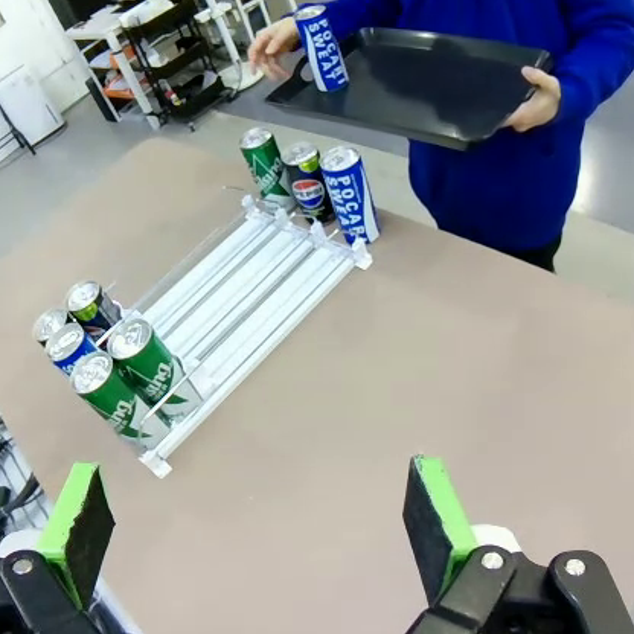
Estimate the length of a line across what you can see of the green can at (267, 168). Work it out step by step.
Actual span ≈ 13.0 cm
Edge pixels: (252, 128), (282, 208)
Span in pixels = √((282 − 252)² + (208 − 128)²) = 85 px
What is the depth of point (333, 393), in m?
0.599
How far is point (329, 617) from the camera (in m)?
0.437
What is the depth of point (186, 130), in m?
3.167
